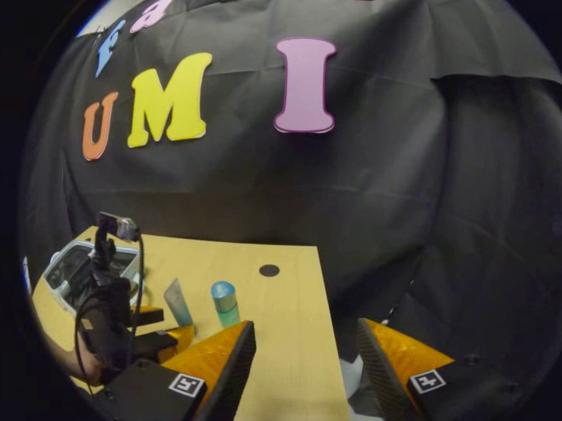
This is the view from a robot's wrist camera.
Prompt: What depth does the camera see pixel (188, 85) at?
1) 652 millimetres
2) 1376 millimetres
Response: 1)

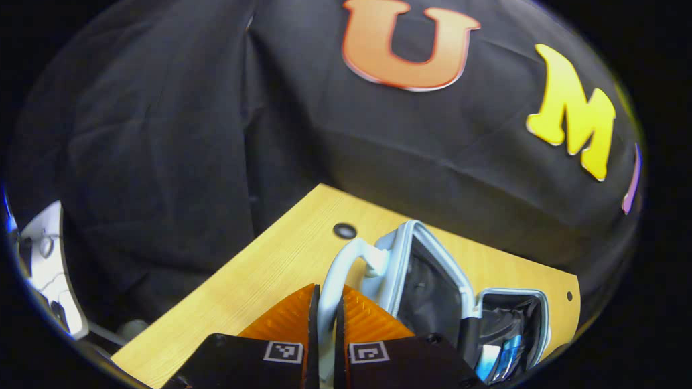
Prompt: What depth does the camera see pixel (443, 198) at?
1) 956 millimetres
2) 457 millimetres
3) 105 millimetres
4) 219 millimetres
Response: 2)

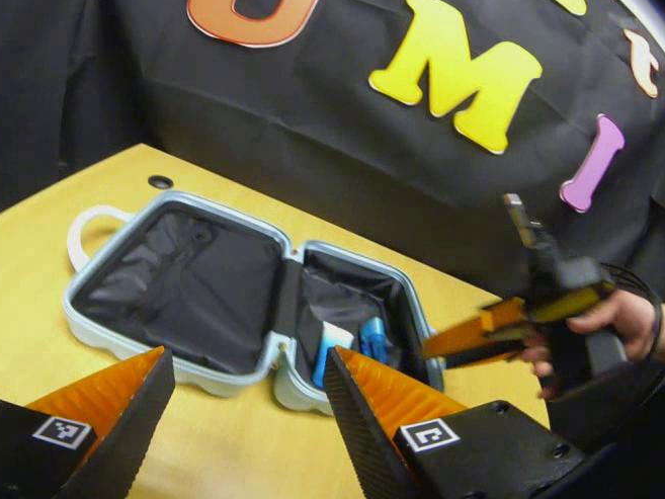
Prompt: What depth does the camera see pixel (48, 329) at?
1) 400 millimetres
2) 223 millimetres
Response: 2)

